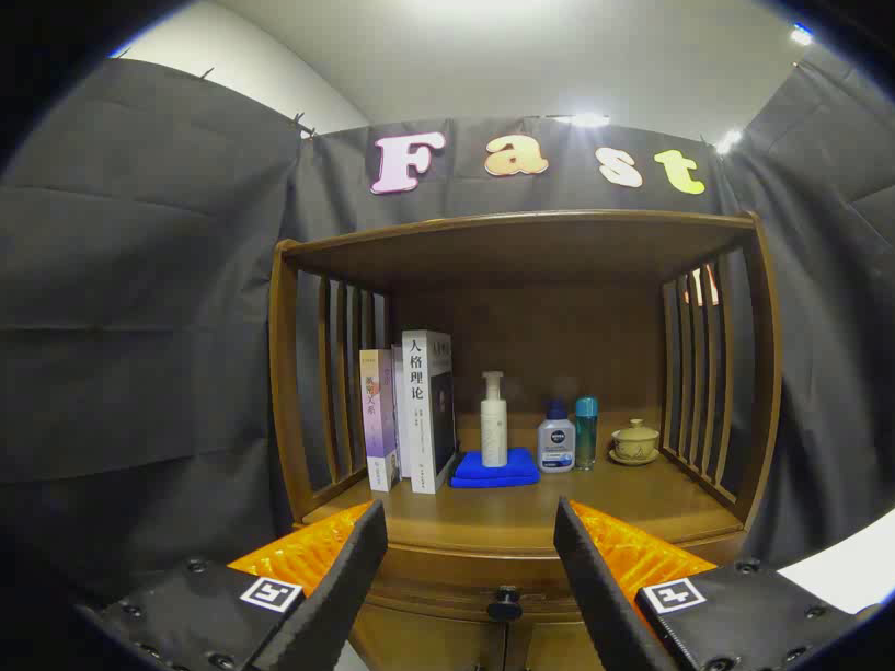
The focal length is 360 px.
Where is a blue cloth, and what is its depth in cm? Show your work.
Position in the image: (473, 474)
Edges: (456, 471), (535, 465)
Size in pixels = √((535 - 456)² + (471 - 465)²) = 79 px
Physical size ≈ 12.1 cm
Depth = focal length × physical size / size in pixels = 360 × 12.1 / 79 = 55.1 cm
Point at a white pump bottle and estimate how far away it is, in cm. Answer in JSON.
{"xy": [493, 406], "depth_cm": 57.3}
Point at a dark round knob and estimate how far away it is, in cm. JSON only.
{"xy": [507, 592], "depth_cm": 30.8}
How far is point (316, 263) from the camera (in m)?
0.422
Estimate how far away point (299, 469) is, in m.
0.390
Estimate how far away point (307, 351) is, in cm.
93.2
